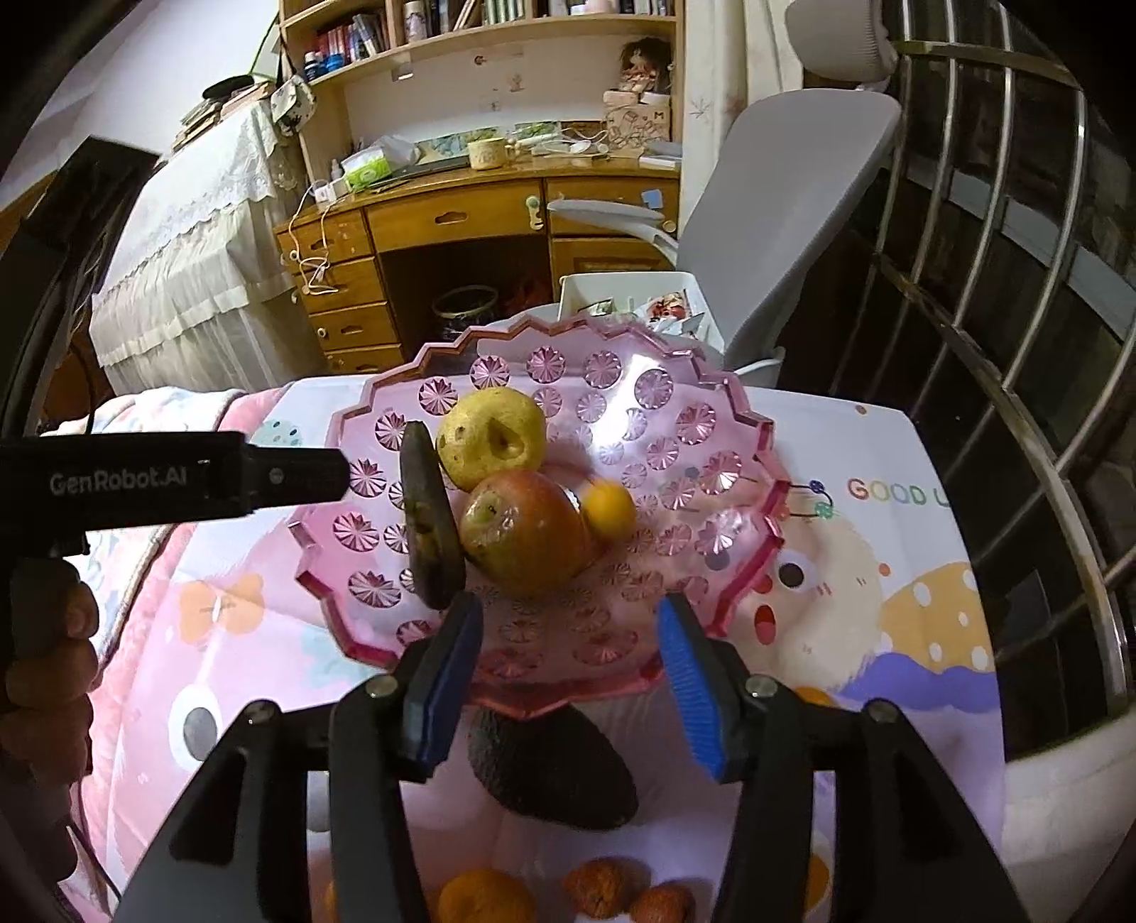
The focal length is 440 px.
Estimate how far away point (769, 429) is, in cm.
22.5
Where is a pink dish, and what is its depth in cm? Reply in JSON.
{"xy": [637, 412], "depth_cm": 30.0}
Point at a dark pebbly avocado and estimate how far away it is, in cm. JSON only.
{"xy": [554, 767], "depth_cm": 14.5}
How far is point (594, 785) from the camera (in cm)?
14.5
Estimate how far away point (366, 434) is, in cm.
26.9
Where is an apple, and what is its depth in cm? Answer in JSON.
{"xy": [522, 530], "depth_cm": 21.2}
